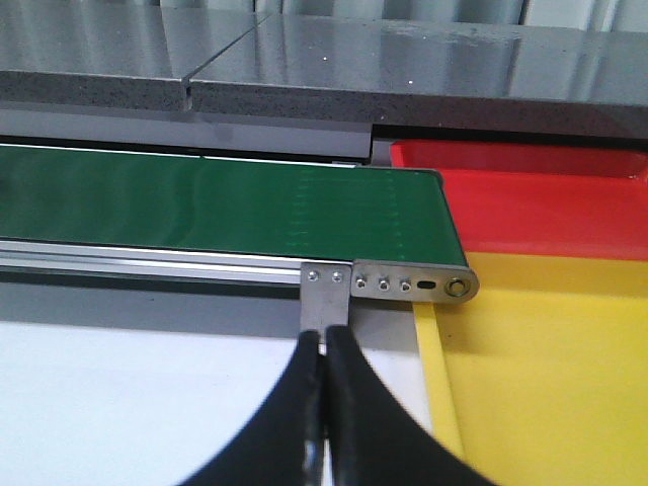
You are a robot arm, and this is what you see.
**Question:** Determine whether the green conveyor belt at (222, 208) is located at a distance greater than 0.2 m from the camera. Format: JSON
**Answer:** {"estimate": true}

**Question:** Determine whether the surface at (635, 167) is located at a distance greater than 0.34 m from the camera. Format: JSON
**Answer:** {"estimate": true}

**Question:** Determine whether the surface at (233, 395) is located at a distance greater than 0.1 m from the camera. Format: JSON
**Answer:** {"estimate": true}

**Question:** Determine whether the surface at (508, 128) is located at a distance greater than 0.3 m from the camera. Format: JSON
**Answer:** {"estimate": true}

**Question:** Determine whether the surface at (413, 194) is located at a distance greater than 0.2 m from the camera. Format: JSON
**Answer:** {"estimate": true}

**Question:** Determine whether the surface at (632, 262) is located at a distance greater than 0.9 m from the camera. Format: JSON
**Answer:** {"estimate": false}

